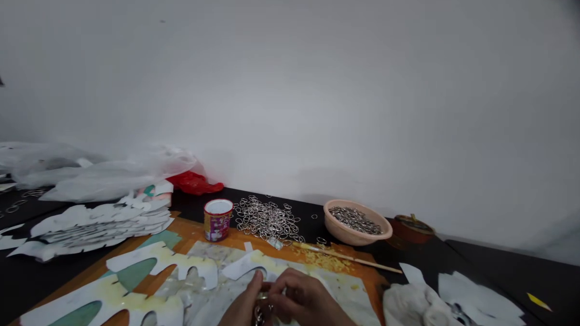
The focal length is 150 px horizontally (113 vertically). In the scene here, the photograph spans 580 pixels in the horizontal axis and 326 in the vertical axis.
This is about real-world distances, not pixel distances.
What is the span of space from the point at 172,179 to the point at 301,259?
530mm

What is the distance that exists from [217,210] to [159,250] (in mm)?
176

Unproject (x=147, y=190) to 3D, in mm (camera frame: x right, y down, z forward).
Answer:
(-493, 128, 450)

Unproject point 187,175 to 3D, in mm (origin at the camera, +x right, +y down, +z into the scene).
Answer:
(-405, 64, 540)

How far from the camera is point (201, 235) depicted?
0.388 meters

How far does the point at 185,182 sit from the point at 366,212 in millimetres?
666

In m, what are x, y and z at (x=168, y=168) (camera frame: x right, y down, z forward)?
(-0.465, 0.030, 0.509)

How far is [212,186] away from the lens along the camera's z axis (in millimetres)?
592

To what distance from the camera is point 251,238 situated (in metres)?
0.424

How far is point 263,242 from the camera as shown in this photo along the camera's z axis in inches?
16.73

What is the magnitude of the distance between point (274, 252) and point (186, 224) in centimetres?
27.5

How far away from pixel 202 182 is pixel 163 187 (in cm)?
13.8

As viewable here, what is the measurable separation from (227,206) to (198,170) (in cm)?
36.7

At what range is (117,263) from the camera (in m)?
0.267

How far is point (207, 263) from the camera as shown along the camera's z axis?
323 millimetres

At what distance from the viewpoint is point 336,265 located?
410 millimetres

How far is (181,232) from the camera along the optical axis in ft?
1.248

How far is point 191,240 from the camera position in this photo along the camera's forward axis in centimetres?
36.8
